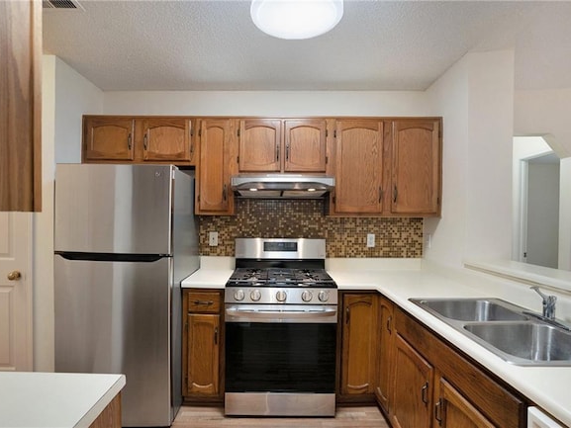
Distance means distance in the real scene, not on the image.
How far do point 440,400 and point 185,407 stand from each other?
1760 mm

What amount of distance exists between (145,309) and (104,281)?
329mm

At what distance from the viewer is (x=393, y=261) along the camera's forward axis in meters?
2.74

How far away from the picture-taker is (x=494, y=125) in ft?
6.80

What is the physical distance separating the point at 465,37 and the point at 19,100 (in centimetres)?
226

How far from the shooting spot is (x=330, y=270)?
273 centimetres

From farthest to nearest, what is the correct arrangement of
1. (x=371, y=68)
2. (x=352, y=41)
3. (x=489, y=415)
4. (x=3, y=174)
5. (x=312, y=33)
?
1. (x=371, y=68)
2. (x=352, y=41)
3. (x=312, y=33)
4. (x=489, y=415)
5. (x=3, y=174)

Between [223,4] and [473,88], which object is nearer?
[223,4]

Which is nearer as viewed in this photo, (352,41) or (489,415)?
(489,415)

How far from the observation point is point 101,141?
98.5 inches

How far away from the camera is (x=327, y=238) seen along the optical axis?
2743 millimetres

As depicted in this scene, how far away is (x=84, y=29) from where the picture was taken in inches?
72.4

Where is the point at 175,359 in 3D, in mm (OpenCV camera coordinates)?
(-754, 999, 2097)

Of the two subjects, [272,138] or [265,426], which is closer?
[265,426]

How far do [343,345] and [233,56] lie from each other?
2.18 meters

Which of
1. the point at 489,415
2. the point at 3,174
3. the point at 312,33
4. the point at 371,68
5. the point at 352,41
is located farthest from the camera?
the point at 371,68

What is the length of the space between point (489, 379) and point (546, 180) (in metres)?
4.00

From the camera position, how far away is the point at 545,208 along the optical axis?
12.6 ft

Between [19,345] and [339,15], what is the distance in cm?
290

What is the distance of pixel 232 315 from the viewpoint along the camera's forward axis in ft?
6.80

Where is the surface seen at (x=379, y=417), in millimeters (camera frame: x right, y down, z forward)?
(657, 1422, 2128)

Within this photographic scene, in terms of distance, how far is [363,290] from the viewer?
216 cm

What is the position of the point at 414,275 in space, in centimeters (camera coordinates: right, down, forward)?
(106, 50, 250)
